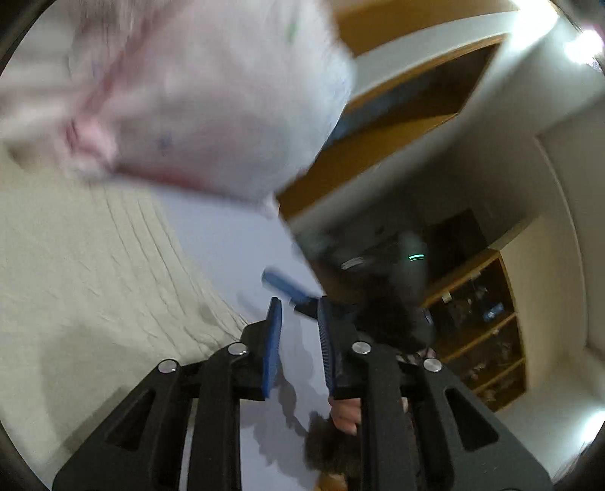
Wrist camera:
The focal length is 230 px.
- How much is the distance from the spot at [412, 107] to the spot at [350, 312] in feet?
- 6.7 feet
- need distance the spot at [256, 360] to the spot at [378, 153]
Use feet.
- 5.9 feet
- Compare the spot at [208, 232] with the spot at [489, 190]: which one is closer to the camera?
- The spot at [208, 232]
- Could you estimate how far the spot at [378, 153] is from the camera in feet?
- 5.2 feet
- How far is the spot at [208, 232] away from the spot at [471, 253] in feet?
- 10.7 feet
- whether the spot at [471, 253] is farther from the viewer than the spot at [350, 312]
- Yes
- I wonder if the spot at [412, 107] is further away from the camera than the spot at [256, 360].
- Yes
